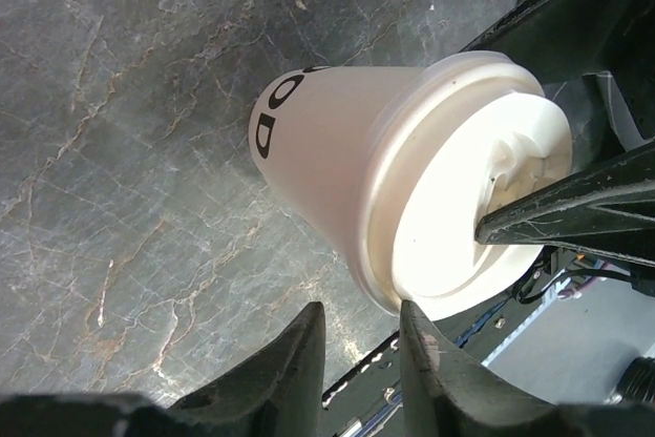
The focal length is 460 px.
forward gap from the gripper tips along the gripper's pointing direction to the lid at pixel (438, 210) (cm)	1.2
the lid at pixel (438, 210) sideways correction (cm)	right by 2.3
